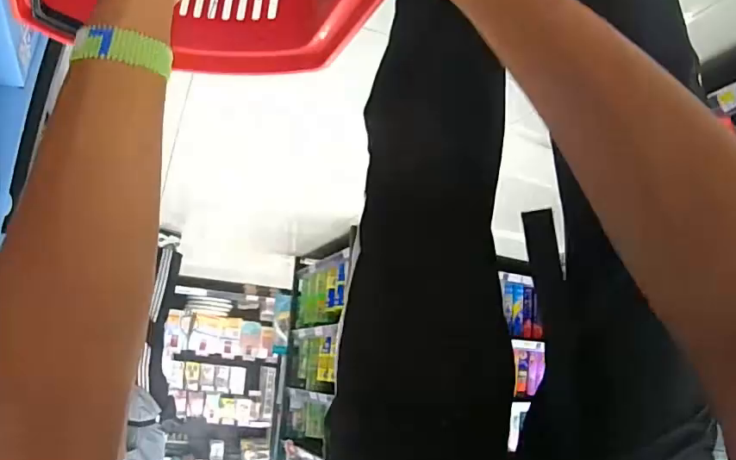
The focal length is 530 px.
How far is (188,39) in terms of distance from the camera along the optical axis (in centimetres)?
48.9

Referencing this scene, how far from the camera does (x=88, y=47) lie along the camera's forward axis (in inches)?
8.59

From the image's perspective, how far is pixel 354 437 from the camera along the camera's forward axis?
0.396 meters

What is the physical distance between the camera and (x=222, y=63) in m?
0.487
